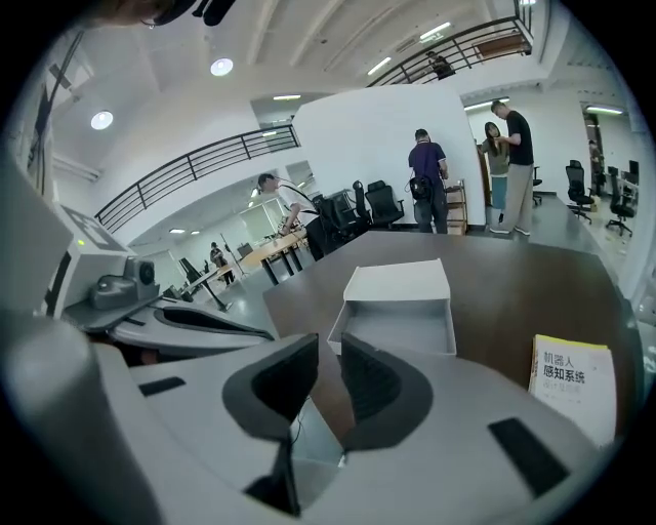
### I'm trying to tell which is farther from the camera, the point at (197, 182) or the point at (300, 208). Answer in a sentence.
I'd go with the point at (197, 182).

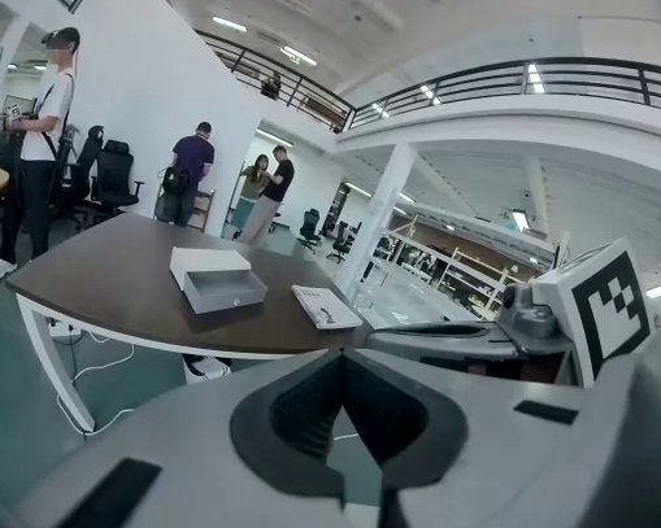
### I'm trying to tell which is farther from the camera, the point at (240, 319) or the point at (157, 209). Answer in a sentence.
I'd go with the point at (157, 209).

